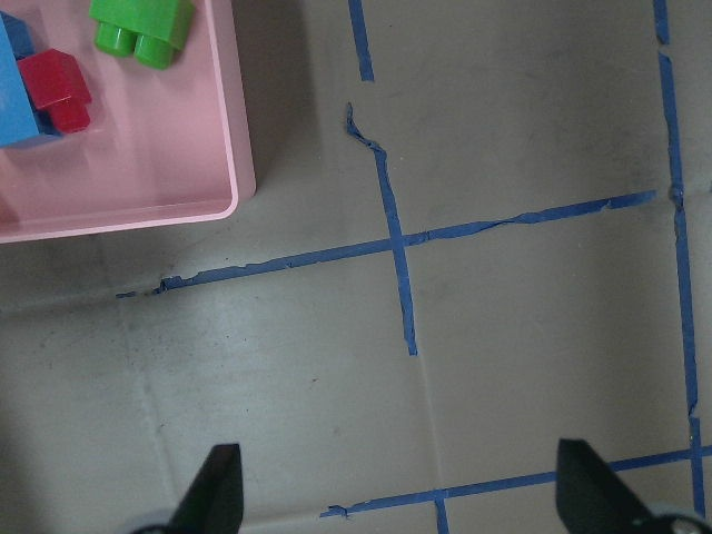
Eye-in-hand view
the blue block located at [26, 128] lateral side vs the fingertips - left
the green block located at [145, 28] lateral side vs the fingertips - left
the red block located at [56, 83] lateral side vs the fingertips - left
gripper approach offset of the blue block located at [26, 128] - 25.0 centimeters
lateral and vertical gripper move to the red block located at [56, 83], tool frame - 24.2 centimeters left / 17.0 centimeters up
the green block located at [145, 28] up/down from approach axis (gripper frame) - 20.9 centimeters up
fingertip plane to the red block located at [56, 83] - 25.0 centimeters
